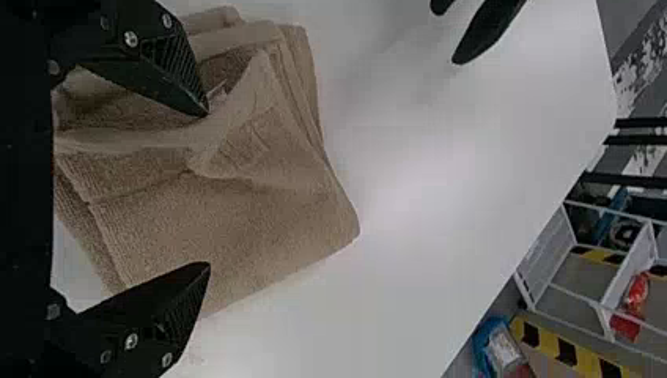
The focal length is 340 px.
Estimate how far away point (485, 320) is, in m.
1.908
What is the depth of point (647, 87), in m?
2.637
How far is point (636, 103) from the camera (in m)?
2.576
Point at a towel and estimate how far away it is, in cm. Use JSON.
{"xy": [186, 189], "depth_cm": 23.3}
